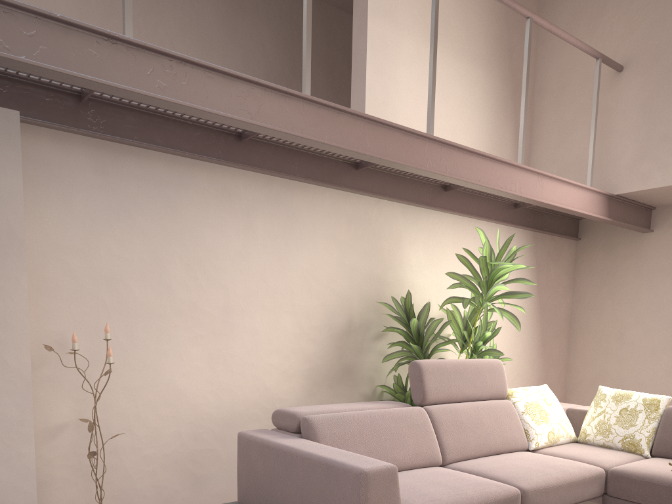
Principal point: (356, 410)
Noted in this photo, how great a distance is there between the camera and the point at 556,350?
5.77 m

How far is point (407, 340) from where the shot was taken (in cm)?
406

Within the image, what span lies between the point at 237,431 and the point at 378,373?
119 centimetres

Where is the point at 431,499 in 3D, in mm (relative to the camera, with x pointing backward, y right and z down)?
(-2569, 325, 381)

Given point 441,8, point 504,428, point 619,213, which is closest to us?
point 504,428

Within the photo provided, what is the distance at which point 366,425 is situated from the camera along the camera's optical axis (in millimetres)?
2993

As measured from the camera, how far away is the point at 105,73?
235 cm

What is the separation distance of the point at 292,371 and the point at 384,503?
5.92 feet

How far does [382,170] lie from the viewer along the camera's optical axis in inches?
163

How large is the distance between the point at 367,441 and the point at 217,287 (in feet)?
4.45

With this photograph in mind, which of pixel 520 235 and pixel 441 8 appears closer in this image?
pixel 441 8

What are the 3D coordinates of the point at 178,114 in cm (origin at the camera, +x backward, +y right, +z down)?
(-320, -95, -159)

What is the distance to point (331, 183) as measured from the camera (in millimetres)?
3894

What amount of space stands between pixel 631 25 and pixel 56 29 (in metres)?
4.27

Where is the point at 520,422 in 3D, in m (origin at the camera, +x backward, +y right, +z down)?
(-3.75, 1.03, 0.08)

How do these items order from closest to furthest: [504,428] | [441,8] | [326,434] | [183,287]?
[326,434], [183,287], [504,428], [441,8]

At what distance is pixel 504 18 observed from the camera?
490cm

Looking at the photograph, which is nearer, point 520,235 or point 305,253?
point 305,253

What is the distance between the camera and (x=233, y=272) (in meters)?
3.56

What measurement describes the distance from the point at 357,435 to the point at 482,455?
0.90m

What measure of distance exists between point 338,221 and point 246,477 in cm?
197

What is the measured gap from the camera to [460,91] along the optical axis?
4.68 metres

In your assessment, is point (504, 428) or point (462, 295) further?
point (462, 295)
